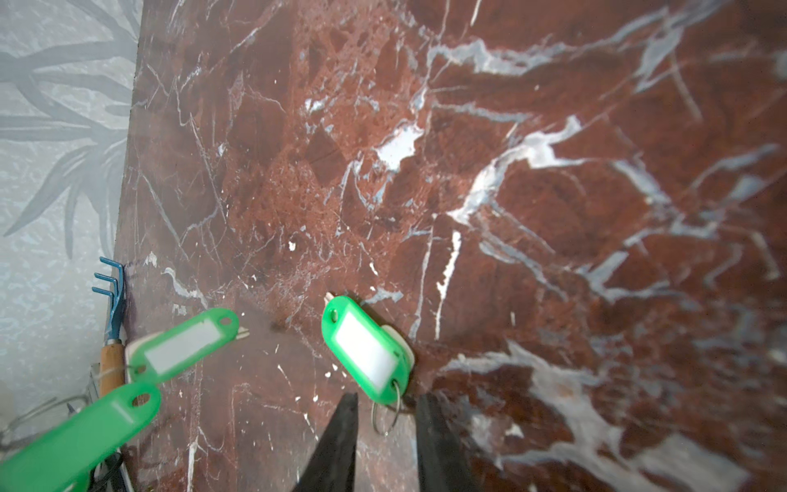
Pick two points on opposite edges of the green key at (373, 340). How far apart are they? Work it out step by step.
Real size ≈ 2.6 cm
Edge pixels: (343, 366), (391, 326)
Apparent size = √((391 - 343)² + (366 - 326)²) = 62 px
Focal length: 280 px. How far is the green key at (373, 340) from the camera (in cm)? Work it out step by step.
Distance from the camera = focal length · real size / apparent size = 280 · 2.6 / 62 = 11.7 cm
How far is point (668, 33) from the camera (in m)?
0.07
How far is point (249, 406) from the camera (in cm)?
16.9
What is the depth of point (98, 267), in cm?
49.7
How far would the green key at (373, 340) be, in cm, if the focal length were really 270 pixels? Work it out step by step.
Distance from the camera = focal length · real size / apparent size = 270 · 2.6 / 62 = 11.3 cm
